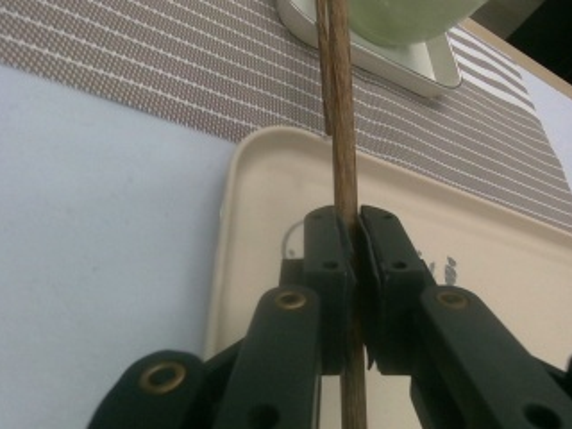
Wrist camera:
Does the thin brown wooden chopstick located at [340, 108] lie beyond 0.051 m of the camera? Yep
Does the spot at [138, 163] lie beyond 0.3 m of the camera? Nope
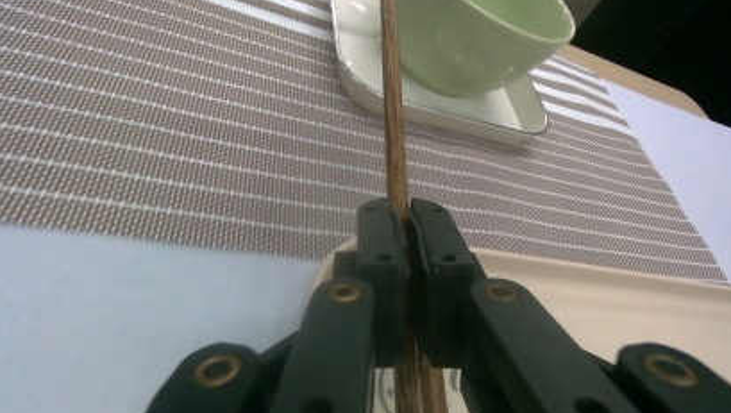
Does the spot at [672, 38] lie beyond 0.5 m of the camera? Yep
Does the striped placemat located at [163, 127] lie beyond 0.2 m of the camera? Nope
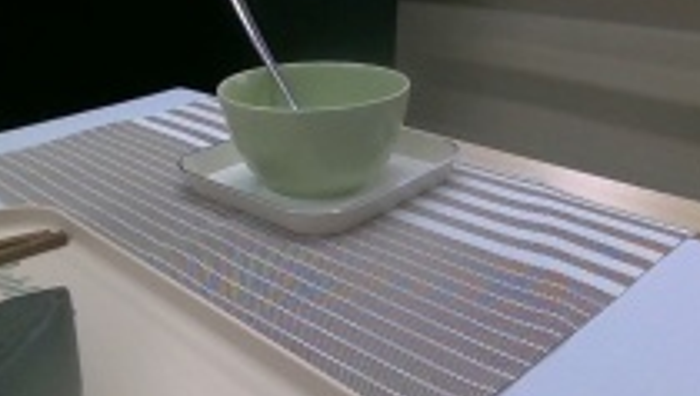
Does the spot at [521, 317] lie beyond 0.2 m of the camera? Yep
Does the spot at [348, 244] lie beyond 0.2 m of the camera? Yep
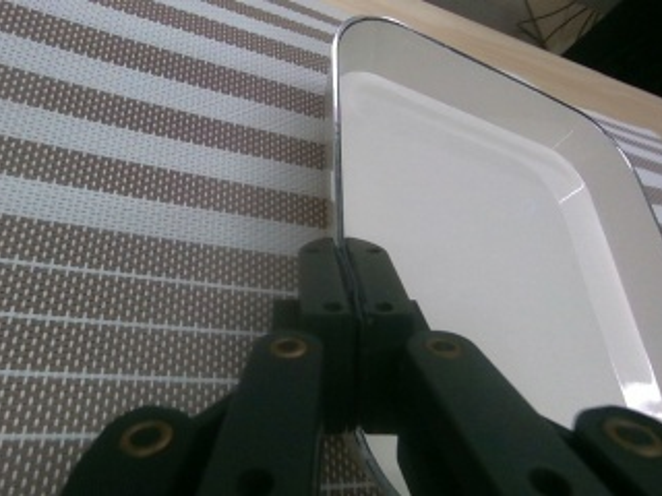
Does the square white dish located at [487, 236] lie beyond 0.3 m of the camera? Nope
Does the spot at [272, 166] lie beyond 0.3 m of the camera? Nope
